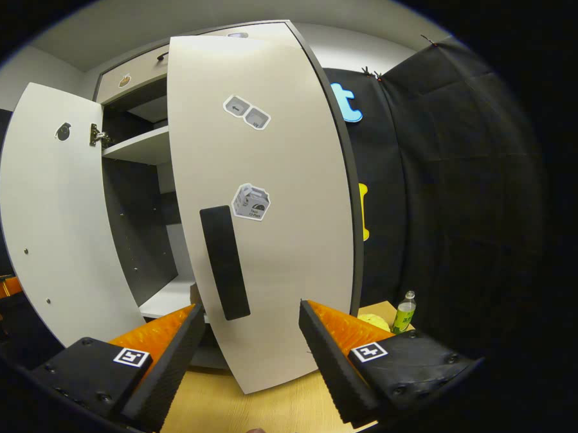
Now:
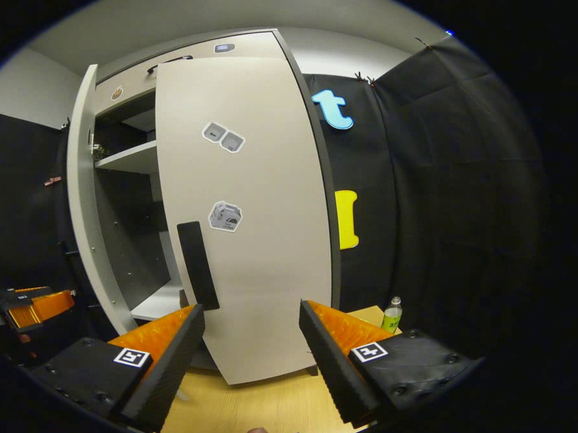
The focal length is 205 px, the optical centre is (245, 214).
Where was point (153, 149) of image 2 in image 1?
[165, 134]
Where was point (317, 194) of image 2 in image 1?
[341, 179]
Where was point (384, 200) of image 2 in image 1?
[393, 194]
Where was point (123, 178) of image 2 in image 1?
[129, 168]
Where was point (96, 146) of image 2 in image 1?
[102, 134]
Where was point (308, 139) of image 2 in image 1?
[330, 121]
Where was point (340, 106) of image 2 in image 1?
[349, 100]
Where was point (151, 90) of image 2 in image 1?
[161, 76]
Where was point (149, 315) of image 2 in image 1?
[156, 312]
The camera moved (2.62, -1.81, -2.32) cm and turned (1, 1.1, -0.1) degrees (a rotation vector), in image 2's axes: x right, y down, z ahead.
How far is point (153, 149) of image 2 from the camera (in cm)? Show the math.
Same point in image 1: (165, 134)
Lens distortion: too large to triangulate
Estimated depth ≈ 40.9 cm
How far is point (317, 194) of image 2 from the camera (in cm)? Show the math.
Same point in image 1: (341, 179)
Lens distortion: too large to triangulate
Estimated depth ≈ 32.4 cm
